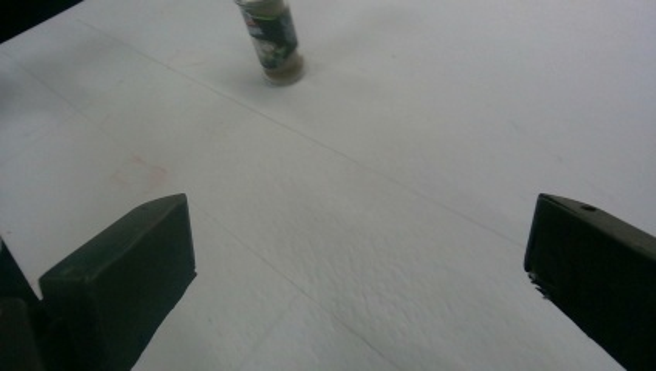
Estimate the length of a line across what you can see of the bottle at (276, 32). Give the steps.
True span ≈ 3.5 cm
Edges: (253, 42), (293, 26)
Span in the image = √((293 − 253)² + (42 − 26)²) = 43 px
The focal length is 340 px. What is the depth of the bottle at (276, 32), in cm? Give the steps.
Distance from the camera = focal length × true span / span in the image = 340 × 3.5 / 43 = 27.7 cm
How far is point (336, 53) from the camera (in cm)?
31.9
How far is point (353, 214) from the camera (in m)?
0.22
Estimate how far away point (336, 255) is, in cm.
20.3
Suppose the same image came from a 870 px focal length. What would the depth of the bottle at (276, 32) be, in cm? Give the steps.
Distance from the camera = focal length × true span / span in the image = 870 × 3.5 / 43 = 70.8 cm
